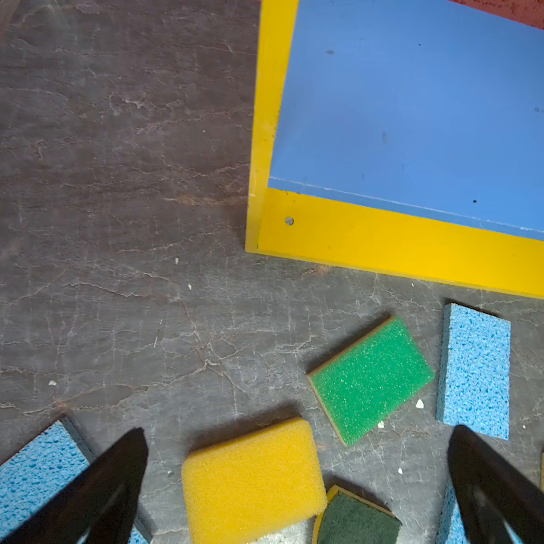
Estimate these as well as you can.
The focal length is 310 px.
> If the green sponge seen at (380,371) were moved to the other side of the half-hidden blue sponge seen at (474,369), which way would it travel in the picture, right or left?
right
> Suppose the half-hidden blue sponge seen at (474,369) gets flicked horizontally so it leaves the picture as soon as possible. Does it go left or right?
right
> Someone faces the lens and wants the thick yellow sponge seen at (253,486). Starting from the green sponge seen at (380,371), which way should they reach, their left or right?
right
